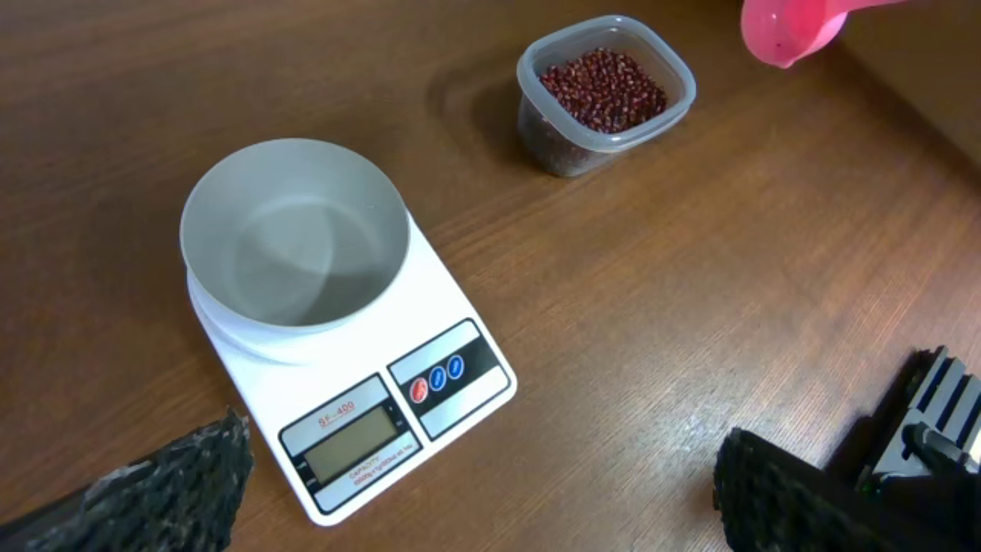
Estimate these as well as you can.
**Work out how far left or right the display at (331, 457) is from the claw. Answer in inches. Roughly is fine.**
left 4 in

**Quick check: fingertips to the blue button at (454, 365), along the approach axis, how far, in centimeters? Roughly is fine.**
20 cm

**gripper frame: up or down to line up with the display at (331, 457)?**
down

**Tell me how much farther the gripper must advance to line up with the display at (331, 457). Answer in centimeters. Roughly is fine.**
14 cm

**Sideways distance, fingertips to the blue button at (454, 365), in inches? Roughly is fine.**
left 1 in

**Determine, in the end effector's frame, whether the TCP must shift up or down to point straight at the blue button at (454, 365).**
down

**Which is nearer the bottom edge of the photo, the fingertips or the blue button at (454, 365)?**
the fingertips

